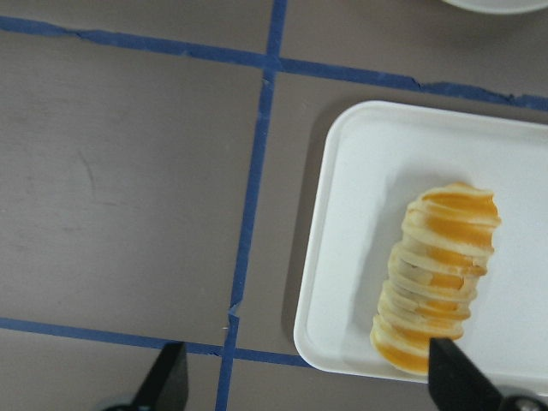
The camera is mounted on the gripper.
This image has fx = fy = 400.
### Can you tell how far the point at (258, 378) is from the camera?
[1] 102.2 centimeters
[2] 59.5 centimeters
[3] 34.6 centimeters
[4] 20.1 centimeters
[3]

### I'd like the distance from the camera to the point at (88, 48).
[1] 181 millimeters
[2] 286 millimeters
[2]

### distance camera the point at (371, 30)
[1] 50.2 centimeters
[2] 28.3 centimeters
[2]

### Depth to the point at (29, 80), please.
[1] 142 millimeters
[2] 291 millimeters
[2]

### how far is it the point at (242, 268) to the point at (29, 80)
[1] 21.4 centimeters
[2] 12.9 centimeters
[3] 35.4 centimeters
[1]

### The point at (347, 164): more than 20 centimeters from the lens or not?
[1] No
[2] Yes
[2]

